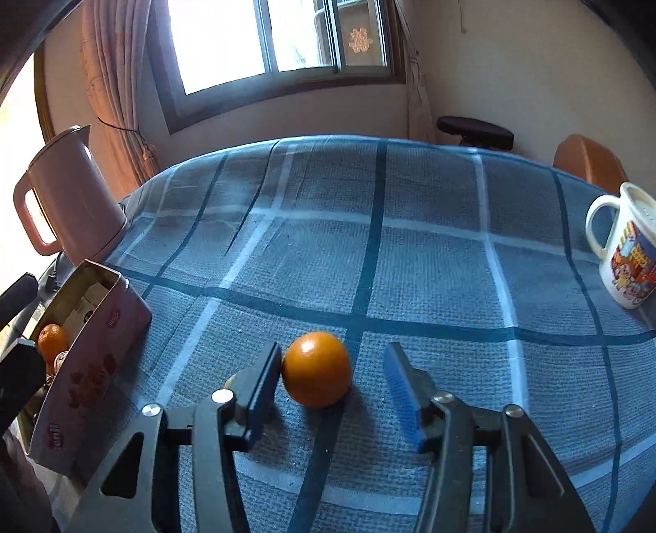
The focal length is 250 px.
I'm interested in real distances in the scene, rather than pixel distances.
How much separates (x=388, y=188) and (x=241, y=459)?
0.801ft

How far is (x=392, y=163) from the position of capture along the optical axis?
0.23 m

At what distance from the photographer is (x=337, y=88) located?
122.4 centimetres

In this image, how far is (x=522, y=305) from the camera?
142 mm

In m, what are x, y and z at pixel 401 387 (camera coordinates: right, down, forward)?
(0.026, 0.039, 0.086)

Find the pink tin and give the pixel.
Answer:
(88, 349)

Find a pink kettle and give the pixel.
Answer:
(68, 197)

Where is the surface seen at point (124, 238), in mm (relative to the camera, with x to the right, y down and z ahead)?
(-335, -71, 303)

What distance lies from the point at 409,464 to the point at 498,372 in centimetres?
7.1

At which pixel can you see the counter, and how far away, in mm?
(431, 267), 181 mm

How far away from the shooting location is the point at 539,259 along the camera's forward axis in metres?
0.17

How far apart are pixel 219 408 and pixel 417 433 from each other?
62mm

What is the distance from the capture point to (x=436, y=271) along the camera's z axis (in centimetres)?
17.8

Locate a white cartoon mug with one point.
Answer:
[623, 254]

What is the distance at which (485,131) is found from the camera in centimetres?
123.7

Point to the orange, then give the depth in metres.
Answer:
(317, 369), 0.108 metres

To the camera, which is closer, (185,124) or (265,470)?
(265,470)

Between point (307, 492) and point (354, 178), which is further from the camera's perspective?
point (354, 178)

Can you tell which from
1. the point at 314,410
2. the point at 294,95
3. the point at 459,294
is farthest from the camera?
the point at 294,95

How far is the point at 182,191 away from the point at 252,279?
0.720ft

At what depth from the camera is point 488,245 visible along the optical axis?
189 millimetres

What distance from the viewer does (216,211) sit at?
0.26m
